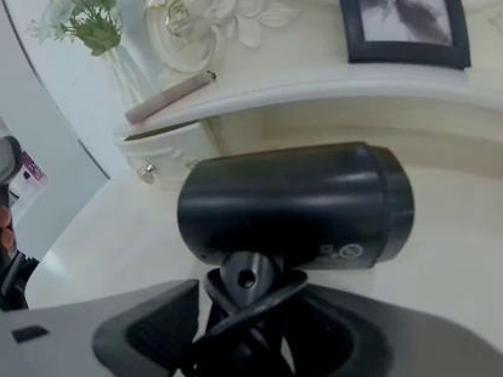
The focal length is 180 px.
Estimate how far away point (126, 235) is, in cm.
18.7
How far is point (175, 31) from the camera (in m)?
0.194
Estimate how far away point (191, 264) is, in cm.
13.7
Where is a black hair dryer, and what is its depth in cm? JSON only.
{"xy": [295, 207], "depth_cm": 8.3}
